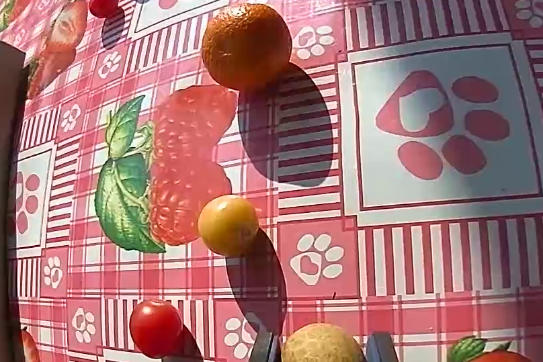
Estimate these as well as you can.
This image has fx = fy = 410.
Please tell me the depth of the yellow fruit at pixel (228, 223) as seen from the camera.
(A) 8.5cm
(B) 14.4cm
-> B
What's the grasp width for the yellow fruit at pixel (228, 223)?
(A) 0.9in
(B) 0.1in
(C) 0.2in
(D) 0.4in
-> A
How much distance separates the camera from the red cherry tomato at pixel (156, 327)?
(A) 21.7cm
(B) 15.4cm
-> B
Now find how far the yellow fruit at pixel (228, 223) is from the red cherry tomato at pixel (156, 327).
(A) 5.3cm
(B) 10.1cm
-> A
